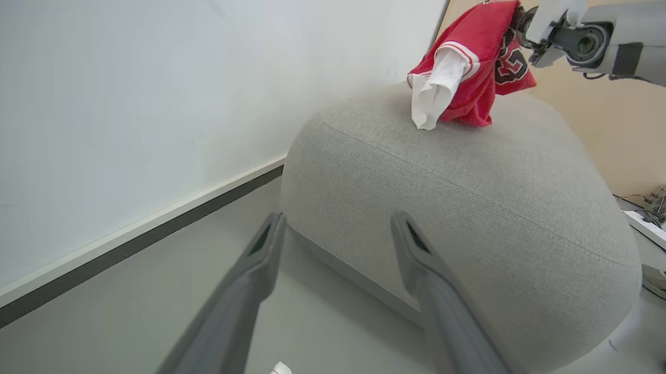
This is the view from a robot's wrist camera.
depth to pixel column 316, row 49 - 714 mm
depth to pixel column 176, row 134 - 490 mm
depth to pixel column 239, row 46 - 519 mm
